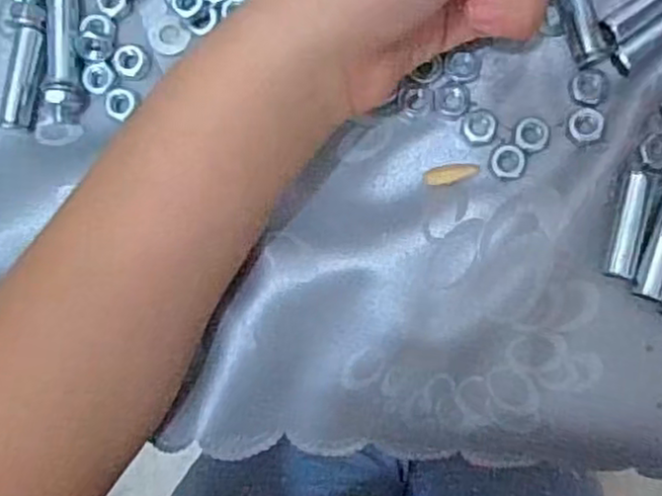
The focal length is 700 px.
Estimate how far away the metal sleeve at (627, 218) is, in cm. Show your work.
Edges: (644, 170), (617, 277)
Physical span ~ 4.0 cm
Span in pixels = sqrt((644 - 617)**2 + (277 - 170)**2) = 110 px
Depth = focal length * physical span / span in pixels = 700 * 4.0 / 110 = 25.5 cm
